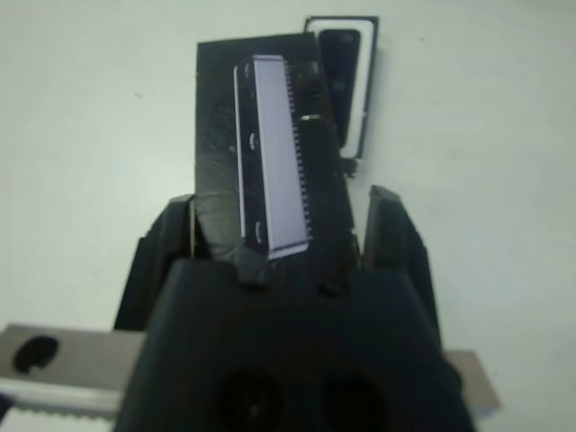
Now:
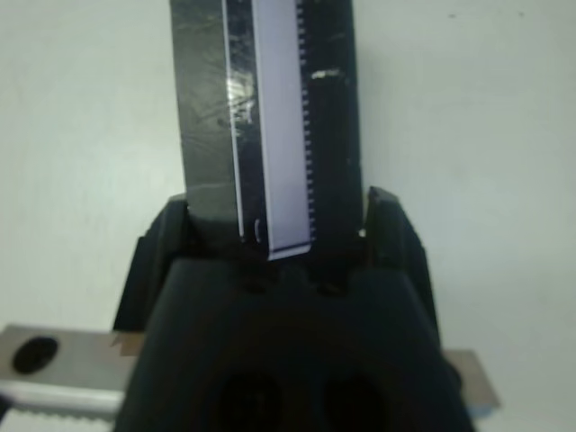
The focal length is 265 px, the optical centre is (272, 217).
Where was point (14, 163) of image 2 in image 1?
[165, 121]
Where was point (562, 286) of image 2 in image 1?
[532, 246]
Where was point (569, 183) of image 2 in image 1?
[542, 173]
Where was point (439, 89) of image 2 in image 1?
[442, 103]
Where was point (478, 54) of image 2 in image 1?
[475, 83]
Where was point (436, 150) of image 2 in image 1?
[434, 140]
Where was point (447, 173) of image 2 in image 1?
[441, 155]
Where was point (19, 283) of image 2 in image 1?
[151, 187]
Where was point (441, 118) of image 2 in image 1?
[441, 120]
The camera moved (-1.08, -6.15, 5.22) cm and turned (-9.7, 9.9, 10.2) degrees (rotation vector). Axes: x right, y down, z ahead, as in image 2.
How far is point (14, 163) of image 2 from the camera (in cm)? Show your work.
Match in image 1: (165, 121)
Lens distortion: small
Corrected for the turn = (165, 121) rotated by (9.7, -9.9, -10.2) degrees = (72, 83)
Shift in y = 83 - 163 = -80 px
Pixels from centre = 83 - 217 = -134 px
Depth = (focal length * move down - pixels from centre * move ahead) / shift = (265 * (-6.15) - (-134) * 5.22) / (-80) = (-1629.75 - (-699.48)) / (-80) = -930.27 / (-80) = 11.6 cm
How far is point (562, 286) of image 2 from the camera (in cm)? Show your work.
Match in image 1: (532, 246)
Lens distortion: too large to triangulate
Depth by eye ~ 10.8 cm
